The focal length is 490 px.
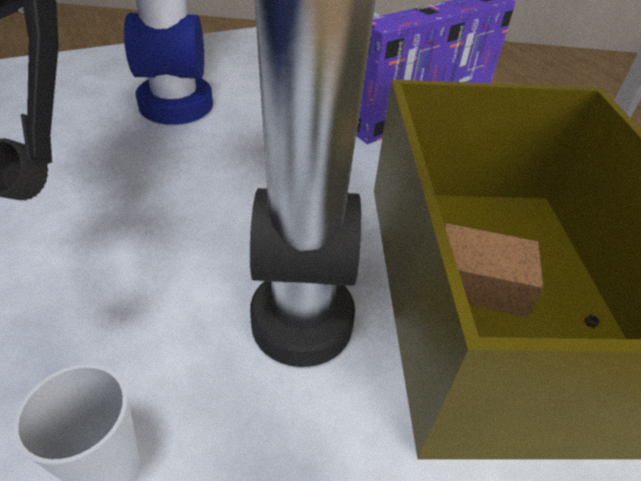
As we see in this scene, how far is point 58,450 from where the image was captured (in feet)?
1.238

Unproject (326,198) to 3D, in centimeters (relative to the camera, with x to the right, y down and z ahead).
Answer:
(0.4, -3.0, 34.6)

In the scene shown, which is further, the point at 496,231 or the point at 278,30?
the point at 496,231

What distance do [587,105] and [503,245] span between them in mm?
218

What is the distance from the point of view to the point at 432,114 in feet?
1.995

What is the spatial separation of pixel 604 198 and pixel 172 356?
51.8 centimetres

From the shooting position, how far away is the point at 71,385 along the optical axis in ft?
1.213

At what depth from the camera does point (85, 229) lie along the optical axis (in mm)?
615

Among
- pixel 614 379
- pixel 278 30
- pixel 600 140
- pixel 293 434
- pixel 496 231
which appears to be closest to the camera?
pixel 278 30

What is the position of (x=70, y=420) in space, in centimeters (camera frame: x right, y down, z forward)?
(-19.8, 14.3, 38.5)

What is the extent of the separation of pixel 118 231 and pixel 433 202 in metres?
0.405

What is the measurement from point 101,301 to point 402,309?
32.7cm

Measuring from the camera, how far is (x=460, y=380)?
0.338 meters

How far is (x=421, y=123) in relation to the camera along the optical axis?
61.7 centimetres

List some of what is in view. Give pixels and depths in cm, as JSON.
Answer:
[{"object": "cap", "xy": [9, 170], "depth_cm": 33.5}, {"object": "box", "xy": [497, 269], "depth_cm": 52.6}]

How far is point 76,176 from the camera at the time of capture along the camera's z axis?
2.267 ft

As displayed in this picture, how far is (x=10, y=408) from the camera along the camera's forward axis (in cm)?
44.2

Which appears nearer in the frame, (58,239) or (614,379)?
(614,379)
